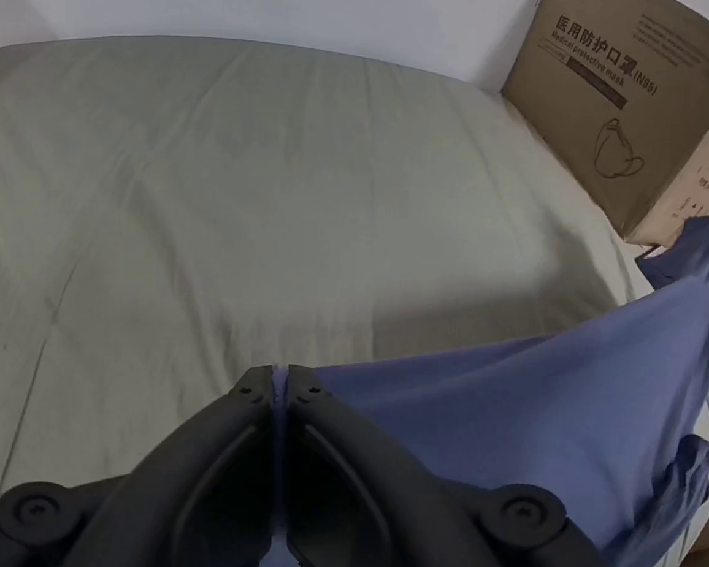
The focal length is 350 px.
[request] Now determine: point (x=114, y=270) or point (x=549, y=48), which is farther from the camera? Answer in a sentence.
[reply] Of the pair point (x=114, y=270) and point (x=549, y=48), the one farther out is point (x=549, y=48).
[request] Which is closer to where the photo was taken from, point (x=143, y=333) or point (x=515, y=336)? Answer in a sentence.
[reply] Out of point (x=143, y=333) and point (x=515, y=336), closest to the camera is point (x=143, y=333).
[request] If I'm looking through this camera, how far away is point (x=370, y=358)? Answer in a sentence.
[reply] From the look of it, point (x=370, y=358) is 29.5 cm from the camera.
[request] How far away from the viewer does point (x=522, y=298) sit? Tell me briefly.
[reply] Point (x=522, y=298) lies at roughly 40.0 cm from the camera.
